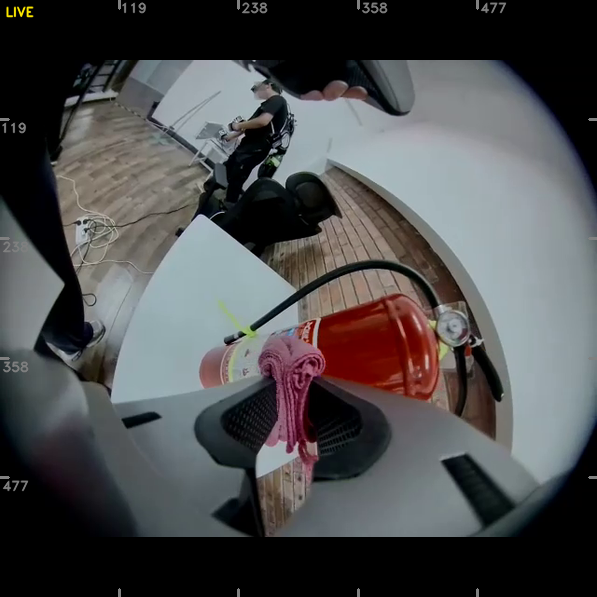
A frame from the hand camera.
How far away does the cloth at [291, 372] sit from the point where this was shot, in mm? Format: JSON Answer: {"value_mm": 93}
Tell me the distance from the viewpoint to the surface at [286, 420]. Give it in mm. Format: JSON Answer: {"value_mm": 89}
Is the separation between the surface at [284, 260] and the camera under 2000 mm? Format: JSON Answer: {"value": true}
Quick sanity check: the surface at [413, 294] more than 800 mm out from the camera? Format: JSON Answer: {"value": false}
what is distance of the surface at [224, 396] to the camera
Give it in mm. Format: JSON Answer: {"value_mm": 63}
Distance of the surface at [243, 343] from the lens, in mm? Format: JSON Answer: {"value_mm": 236}
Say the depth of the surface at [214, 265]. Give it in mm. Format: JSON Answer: {"value_mm": 408}
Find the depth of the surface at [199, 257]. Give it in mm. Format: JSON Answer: {"value_mm": 366}
